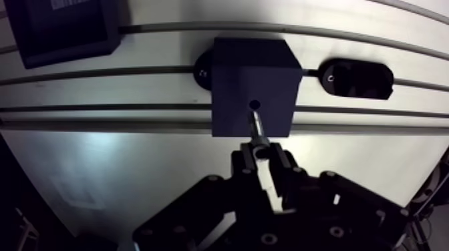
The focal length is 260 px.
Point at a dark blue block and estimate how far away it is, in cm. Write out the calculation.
Pixel: (256, 66)
Opposite edges: (212, 87), (298, 87)
Span in pixels = 298 - 212 = 86 px
Actual span ~ 7.3 cm
Depth = focal length * actual span / span in pixels = 260 * 7.3 / 86 = 22.1 cm
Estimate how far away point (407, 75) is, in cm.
26.2
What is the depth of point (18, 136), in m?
0.332
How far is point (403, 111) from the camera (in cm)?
30.6
